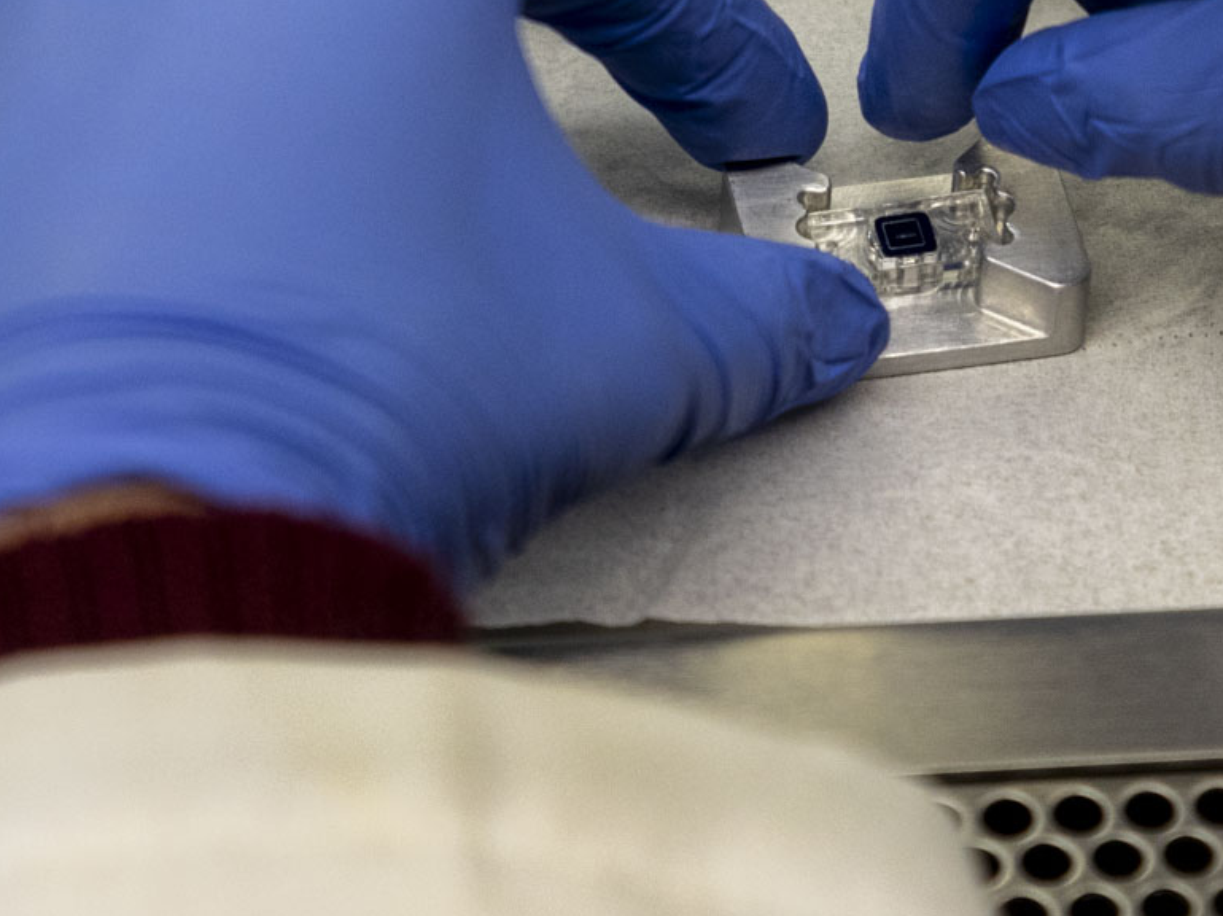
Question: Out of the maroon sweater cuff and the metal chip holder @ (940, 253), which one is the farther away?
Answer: The metal chip holder

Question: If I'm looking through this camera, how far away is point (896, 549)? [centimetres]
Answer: 28.0 cm

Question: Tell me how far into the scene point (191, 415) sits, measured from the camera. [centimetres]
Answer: 22.0 cm

